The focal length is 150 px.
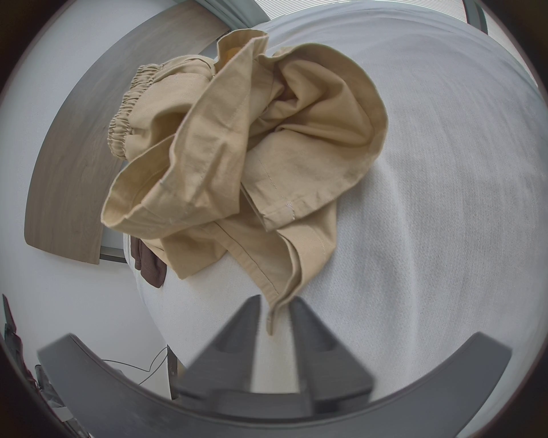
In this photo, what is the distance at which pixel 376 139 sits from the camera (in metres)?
0.08

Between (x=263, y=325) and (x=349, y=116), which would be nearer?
(x=349, y=116)

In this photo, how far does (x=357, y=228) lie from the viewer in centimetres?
9.0

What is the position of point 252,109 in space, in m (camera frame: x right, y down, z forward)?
(-0.012, -0.064, 0.074)

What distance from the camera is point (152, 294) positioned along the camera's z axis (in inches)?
8.52

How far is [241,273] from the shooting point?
0.418ft

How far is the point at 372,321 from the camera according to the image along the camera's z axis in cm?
7.0

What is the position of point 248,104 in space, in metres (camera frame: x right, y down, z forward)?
(-0.013, -0.060, 0.065)

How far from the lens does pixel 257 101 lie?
0.07 metres

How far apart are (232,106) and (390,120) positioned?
0.12 m

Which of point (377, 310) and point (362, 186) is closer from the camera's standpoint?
point (377, 310)

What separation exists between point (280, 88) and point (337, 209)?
93 millimetres

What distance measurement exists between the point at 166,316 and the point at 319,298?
0.810 ft

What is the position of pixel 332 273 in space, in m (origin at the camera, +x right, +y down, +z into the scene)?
(0.039, 0.035, 0.090)

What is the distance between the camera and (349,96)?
0.221ft

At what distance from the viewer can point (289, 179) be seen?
3.80 inches

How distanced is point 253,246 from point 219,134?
0.276 feet

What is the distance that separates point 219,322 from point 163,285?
0.14 metres

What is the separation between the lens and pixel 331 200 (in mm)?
87

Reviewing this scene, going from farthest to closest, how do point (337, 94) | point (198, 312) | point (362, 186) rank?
point (198, 312) → point (362, 186) → point (337, 94)

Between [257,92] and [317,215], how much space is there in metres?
0.09

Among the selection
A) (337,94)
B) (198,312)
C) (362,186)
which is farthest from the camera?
(198,312)
